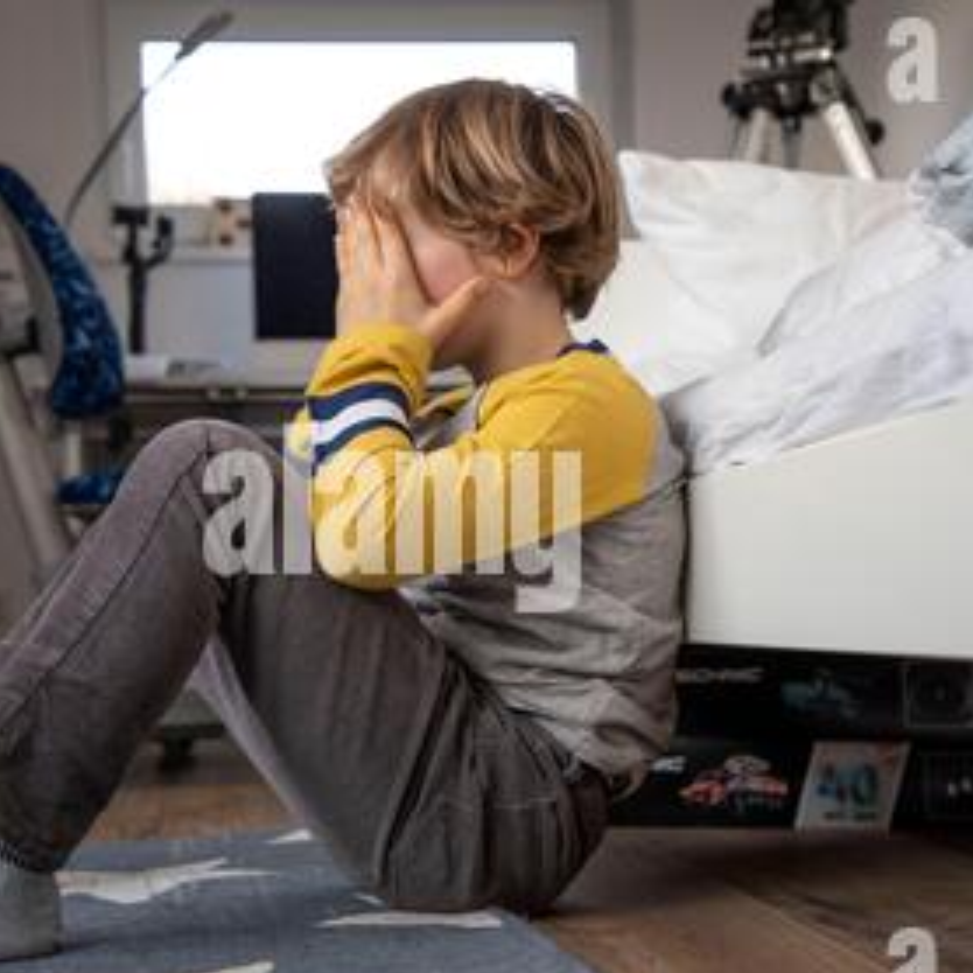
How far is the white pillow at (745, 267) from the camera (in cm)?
166.3
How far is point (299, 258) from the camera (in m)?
2.777
